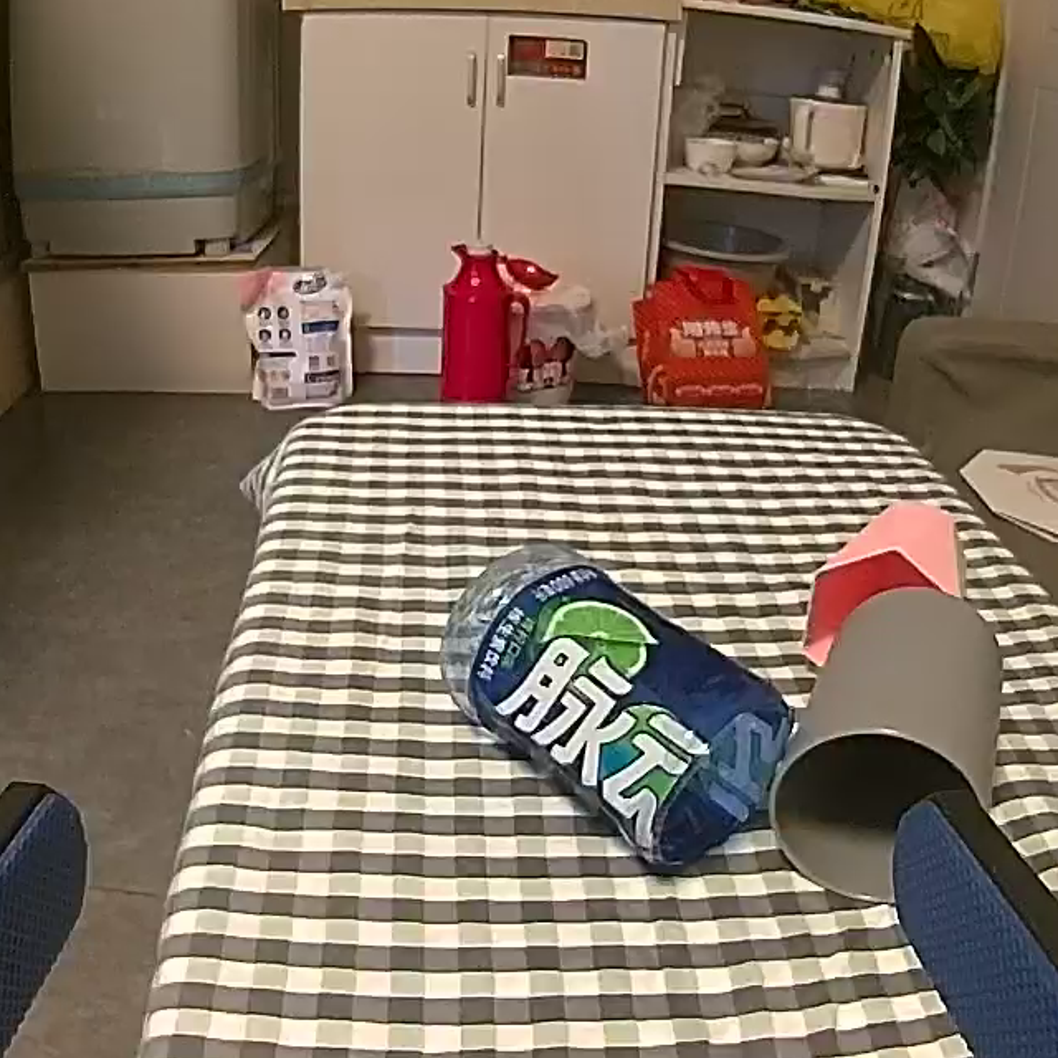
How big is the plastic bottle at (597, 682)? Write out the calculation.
True size ≈ 12.4 cm
Edges: (473, 579), (756, 815)
Size in pixels = √((756 - 473)² + (815 - 579)²) = 368 px
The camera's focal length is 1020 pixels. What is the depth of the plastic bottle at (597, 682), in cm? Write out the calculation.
Depth = focal length · true size / size in pixels = 1020 · 12.4 / 368 = 34.4 cm
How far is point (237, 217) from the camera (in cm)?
184.9
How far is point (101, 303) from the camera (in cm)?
189.4
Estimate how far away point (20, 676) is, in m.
1.160
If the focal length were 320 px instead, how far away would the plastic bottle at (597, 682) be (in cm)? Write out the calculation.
Depth = focal length · true size / size in pixels = 320 · 12.4 / 368 = 10.8 cm
